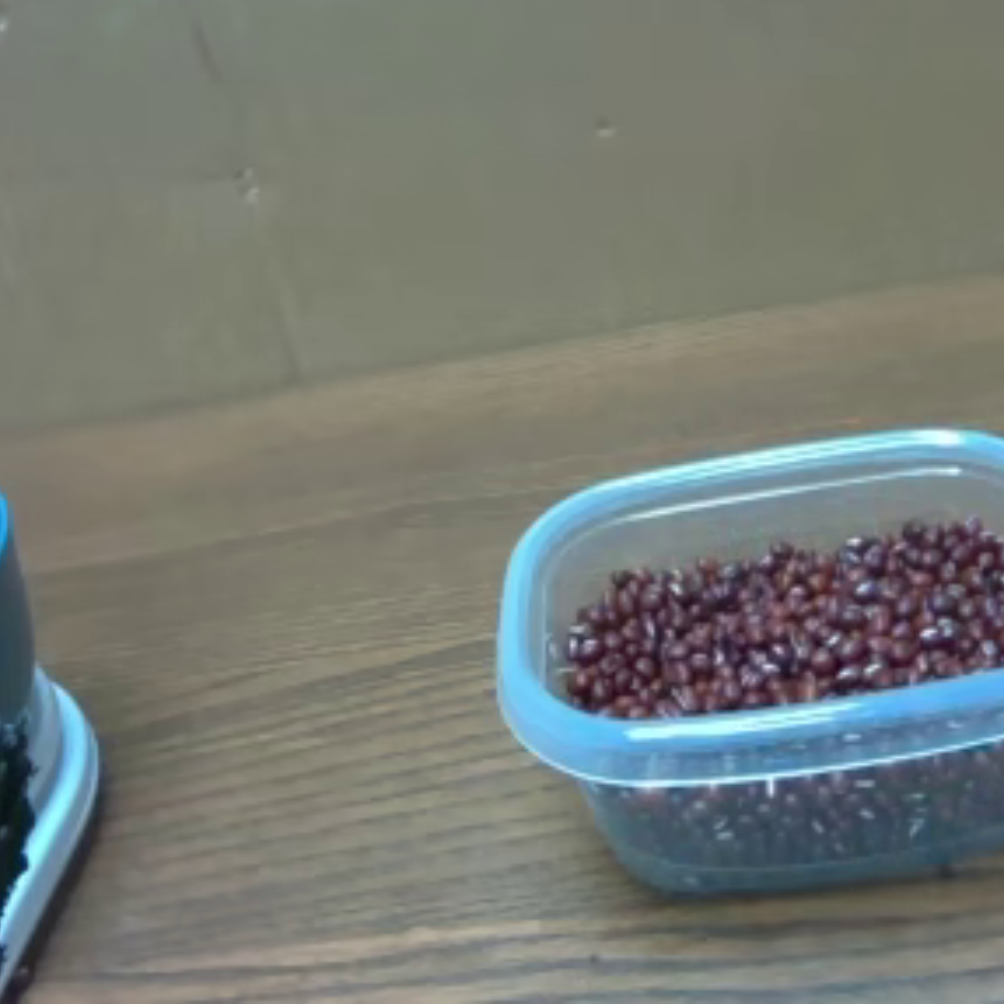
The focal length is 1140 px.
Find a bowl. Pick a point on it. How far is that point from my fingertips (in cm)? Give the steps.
Where the fingertips would meet: pixel (582, 786), depth ≈ 9.5 cm
Bowl: pixel (830, 792), depth ≈ 26.5 cm
Forward = object depth − fingertip depth = 26.5 − 9.5 = 17.0 cm
Right of the fingertips ≈ 5.8 cm
Down from the fingertips ≈ 6.4 cm
Straight-line distance = √(forward² + right² + down²) = √(17.0² + 5.8² + 6.4²) = 19.1 cm
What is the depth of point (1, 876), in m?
0.09
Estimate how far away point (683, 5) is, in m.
0.58
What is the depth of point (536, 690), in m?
0.28
